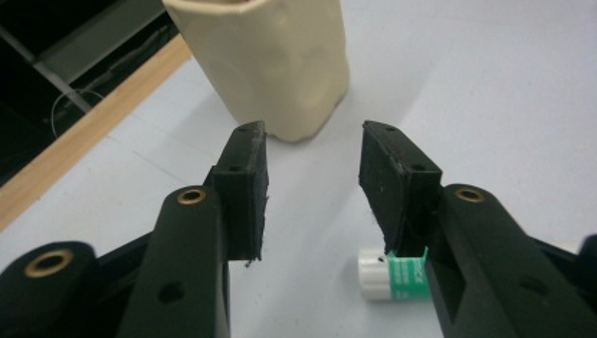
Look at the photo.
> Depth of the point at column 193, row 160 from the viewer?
25.3 cm.
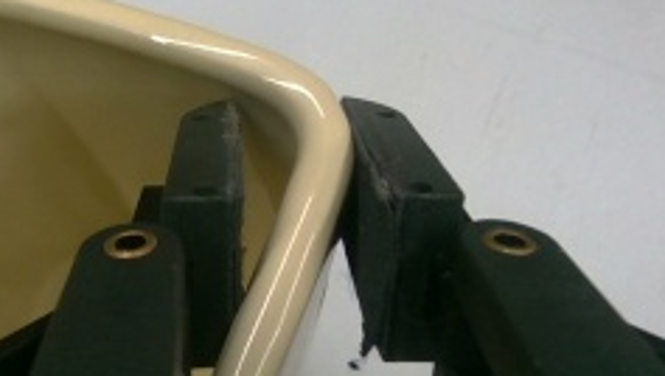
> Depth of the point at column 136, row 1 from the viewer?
23.4 cm.
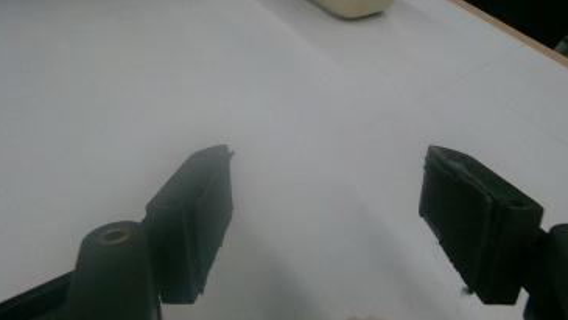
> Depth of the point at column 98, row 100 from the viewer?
18.1 cm.
